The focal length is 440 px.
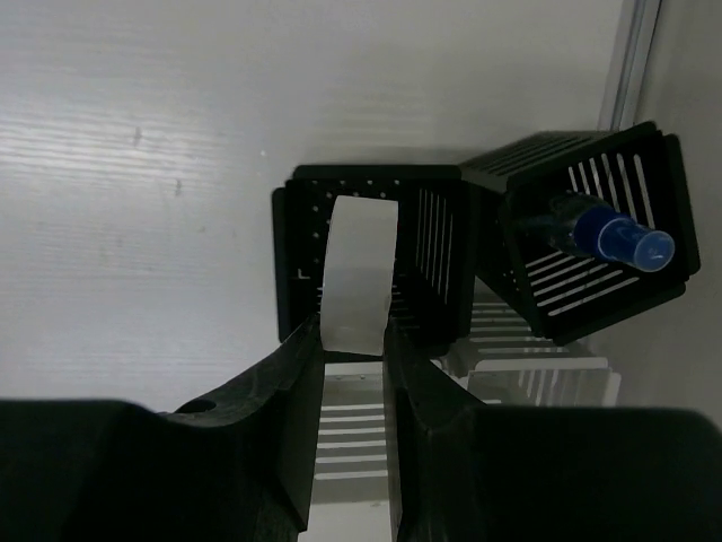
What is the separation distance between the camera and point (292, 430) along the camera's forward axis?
0.09m

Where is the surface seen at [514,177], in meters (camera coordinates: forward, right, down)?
(0.183, 0.060, -0.037)

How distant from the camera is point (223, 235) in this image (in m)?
0.28

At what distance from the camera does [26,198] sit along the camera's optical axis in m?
0.26

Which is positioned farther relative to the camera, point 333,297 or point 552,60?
point 552,60

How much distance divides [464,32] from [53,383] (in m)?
0.35

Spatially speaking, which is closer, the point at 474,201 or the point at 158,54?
the point at 474,201

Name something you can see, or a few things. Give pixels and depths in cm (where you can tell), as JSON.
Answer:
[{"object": "black slatted bin", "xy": [609, 299], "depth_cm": 21.7}, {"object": "white slatted bin", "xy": [542, 378], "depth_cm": 28.4}, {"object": "blue-capped clear bottle", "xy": [621, 239]}]

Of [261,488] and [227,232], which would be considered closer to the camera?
[261,488]

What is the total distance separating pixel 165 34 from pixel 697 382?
0.38 m

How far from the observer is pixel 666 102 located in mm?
314

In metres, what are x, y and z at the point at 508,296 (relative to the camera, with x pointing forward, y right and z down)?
(0.227, 0.071, 0.015)

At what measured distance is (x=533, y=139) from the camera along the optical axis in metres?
0.28

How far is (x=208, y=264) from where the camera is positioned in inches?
11.22

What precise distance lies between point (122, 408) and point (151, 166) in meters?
0.26

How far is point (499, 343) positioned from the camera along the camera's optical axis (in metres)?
0.23

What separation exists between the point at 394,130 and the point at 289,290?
0.14m

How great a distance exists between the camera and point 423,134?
27.8 cm
